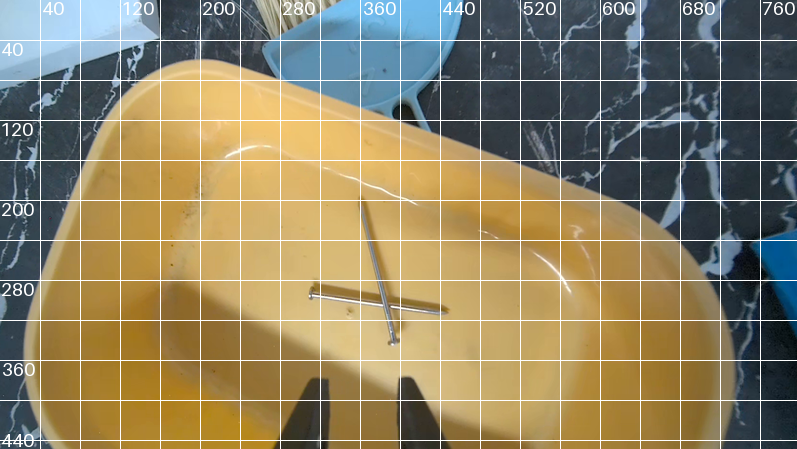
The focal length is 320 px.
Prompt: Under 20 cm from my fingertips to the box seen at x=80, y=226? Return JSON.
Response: {"estimate": true}

